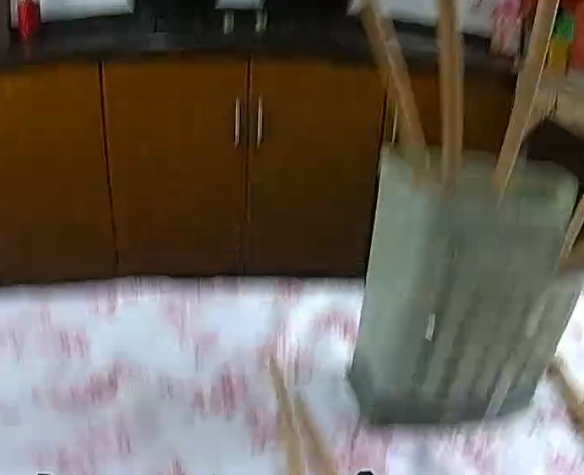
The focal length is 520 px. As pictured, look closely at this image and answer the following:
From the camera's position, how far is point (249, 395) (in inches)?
11.96

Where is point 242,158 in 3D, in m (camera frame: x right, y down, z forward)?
(-0.132, -0.220, 1.424)

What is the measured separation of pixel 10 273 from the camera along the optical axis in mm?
1418

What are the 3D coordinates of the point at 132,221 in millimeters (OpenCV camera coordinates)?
(-450, -56, 1436)

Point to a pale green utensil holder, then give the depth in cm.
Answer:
(461, 294), 25.0 cm

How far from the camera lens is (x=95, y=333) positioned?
1.135 feet

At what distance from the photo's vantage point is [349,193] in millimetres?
1525

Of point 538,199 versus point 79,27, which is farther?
point 79,27

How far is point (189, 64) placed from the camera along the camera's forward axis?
4.228ft

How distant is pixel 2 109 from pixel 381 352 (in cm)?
130.6

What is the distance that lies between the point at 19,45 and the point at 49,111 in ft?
1.502

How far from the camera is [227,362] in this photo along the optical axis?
1.083ft

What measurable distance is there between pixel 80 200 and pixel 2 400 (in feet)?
3.916

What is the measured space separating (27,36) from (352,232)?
4.228ft

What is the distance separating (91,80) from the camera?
4.092 ft

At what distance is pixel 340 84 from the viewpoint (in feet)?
4.547

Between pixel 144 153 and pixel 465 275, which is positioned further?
pixel 144 153

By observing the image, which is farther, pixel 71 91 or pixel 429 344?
pixel 71 91
